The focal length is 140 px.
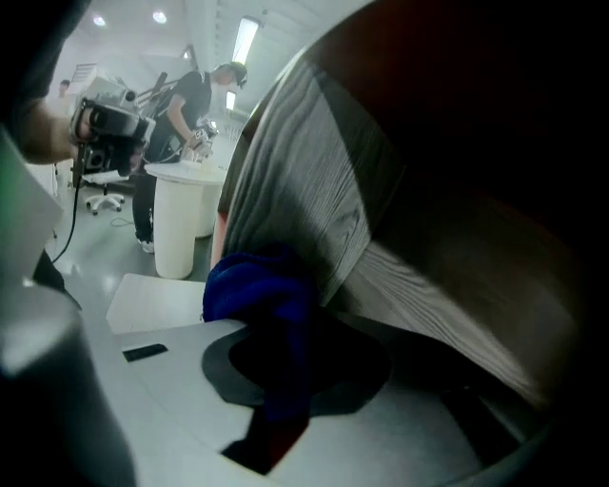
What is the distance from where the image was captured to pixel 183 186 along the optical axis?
62.0 centimetres

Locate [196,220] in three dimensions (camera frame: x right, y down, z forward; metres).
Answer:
(-0.709, -0.131, 0.814)

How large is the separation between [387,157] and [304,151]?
0.077 metres

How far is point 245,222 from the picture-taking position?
7.5 cm

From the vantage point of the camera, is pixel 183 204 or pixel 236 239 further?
pixel 183 204

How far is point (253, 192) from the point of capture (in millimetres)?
69

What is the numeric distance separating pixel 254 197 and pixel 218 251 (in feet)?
0.531

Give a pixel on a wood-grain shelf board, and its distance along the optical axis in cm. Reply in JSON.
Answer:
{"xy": [314, 191], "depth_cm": 8.5}

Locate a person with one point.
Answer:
(205, 90)

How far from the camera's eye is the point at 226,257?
0.311 ft

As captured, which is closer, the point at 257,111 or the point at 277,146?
the point at 277,146

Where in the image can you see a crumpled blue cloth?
(255, 294)

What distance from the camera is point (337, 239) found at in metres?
0.117

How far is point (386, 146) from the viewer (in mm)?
92

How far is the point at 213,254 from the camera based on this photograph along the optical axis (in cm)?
19.1

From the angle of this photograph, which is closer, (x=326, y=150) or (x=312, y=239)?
(x=326, y=150)

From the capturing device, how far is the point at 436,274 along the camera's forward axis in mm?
90

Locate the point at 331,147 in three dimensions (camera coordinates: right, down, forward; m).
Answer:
(0.016, -0.054, 0.075)

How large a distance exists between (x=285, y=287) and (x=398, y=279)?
10.1 cm

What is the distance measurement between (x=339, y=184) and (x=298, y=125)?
45 mm
